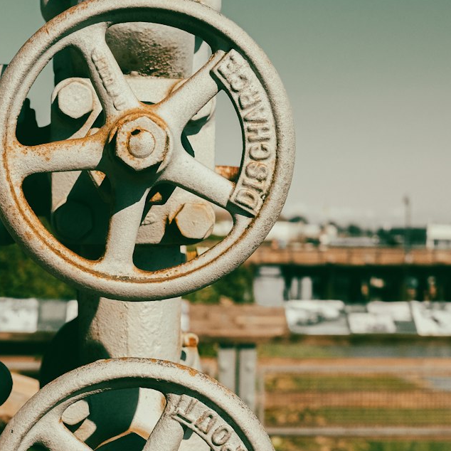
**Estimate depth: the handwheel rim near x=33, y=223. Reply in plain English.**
About 1054 mm.

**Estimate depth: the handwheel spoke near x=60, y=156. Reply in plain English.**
About 1075 mm.

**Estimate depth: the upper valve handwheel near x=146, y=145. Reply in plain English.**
About 1047 mm.

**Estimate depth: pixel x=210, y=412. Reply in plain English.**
About 1075 mm.

